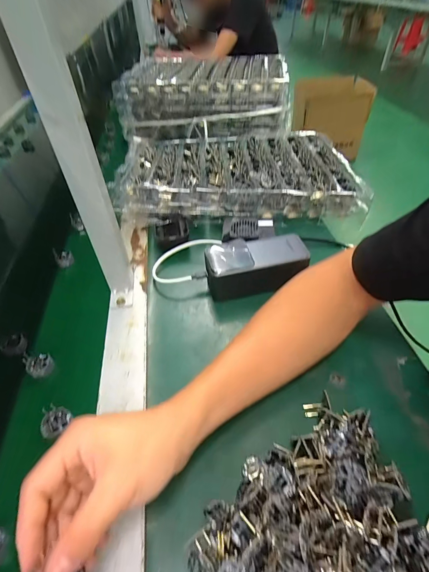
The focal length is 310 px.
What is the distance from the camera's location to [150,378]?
33.5 centimetres

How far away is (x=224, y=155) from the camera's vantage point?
0.640 meters

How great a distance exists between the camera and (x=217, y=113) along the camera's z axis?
2.391 feet

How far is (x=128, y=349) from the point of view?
1.193 ft

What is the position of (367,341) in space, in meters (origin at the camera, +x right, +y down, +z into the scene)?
(0.170, 0.062, 0.348)

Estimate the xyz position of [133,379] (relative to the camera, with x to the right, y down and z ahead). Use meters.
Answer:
(-0.086, 0.100, 0.333)

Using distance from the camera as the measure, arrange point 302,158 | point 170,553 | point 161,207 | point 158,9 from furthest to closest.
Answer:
point 158,9 → point 302,158 → point 161,207 → point 170,553

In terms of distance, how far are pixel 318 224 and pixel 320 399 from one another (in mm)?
293

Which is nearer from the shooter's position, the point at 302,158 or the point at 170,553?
the point at 170,553

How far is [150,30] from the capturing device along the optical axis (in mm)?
1364

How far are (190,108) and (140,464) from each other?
28.85 inches

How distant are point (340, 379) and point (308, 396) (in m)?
0.040

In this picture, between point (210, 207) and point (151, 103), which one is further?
point (151, 103)

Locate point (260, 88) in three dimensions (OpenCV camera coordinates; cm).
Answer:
(10.0, -43.1, 68.1)

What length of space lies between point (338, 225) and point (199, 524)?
0.442m

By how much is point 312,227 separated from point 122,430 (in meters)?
0.404

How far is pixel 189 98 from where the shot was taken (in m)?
0.730

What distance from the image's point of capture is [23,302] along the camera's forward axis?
612 mm

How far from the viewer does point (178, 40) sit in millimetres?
1399

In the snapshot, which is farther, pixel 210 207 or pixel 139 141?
pixel 139 141

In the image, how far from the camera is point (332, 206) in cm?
51.5

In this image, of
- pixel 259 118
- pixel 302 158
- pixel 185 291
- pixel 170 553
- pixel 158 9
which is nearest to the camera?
pixel 170 553
